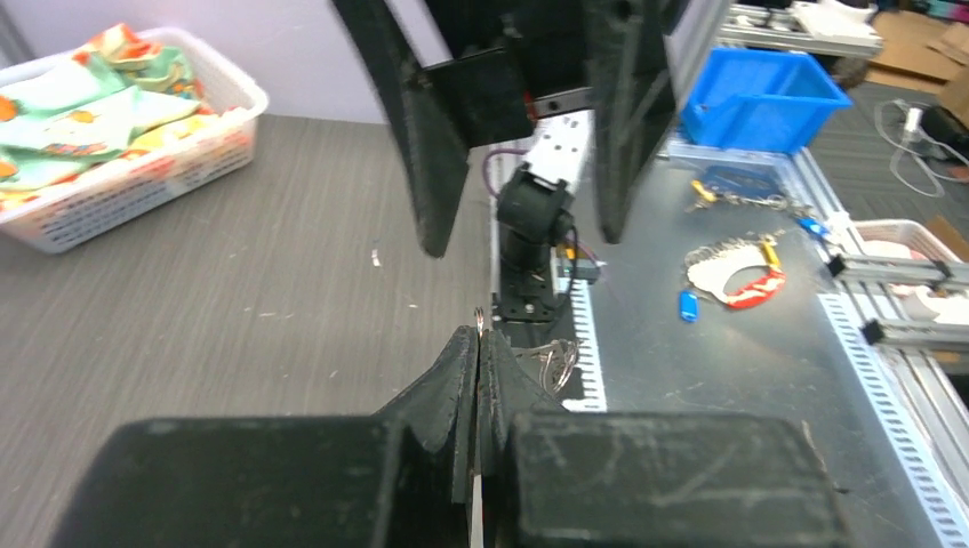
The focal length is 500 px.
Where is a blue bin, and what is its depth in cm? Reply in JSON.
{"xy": [765, 99], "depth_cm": 79.1}
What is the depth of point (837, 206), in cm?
81.0
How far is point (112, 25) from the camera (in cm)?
72.8
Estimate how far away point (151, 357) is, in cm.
53.0
